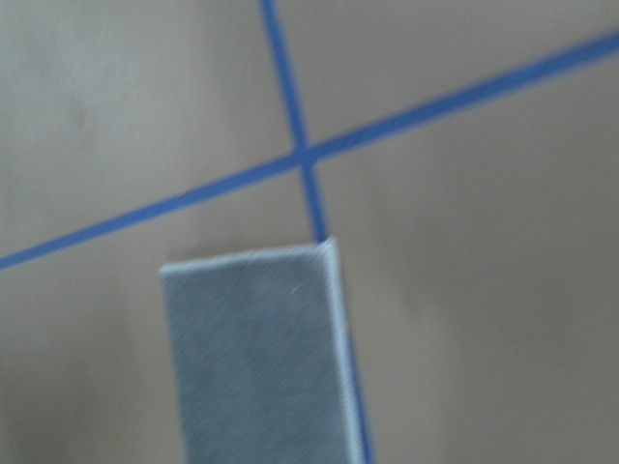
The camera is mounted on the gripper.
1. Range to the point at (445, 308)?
roughly 24.7 centimeters
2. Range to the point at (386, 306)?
roughly 25.9 centimeters
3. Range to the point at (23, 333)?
roughly 38.4 centimeters
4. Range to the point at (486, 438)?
roughly 23.9 centimeters
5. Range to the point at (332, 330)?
roughly 26.9 centimeters
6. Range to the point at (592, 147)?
roughly 21.8 centimeters
